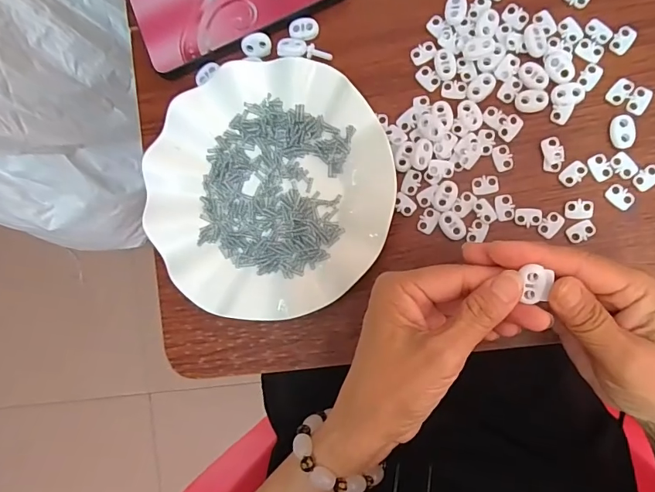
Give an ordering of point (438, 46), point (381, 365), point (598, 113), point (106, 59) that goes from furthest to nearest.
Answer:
point (106, 59) > point (438, 46) > point (598, 113) > point (381, 365)

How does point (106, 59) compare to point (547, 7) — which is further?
point (106, 59)

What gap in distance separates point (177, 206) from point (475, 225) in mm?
225

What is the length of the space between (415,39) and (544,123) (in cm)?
11.4

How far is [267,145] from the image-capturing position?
34.6cm

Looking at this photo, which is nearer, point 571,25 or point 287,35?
point 571,25

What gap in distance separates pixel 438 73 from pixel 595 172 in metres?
0.133

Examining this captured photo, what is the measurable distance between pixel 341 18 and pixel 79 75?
400 mm

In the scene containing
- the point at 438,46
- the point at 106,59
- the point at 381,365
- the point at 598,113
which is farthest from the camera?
the point at 106,59

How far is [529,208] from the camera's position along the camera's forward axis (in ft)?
0.986

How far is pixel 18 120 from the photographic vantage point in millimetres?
558

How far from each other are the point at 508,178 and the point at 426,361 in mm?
168

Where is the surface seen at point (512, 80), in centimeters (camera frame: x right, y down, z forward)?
(13.4, -11.8, 30.9)

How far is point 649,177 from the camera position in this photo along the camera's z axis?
11.07 inches

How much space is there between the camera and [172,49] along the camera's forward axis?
1.197 feet

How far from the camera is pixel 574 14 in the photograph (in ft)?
0.994

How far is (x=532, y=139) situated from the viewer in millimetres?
304

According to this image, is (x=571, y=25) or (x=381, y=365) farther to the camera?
(x=571, y=25)

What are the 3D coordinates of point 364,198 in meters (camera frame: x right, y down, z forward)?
(0.028, -0.034, 0.318)

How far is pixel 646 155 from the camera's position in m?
0.283

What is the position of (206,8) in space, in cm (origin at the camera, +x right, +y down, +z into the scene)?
(-9.1, -18.2, 36.2)

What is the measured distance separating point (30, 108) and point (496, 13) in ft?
1.736

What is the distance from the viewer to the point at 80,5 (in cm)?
59.8
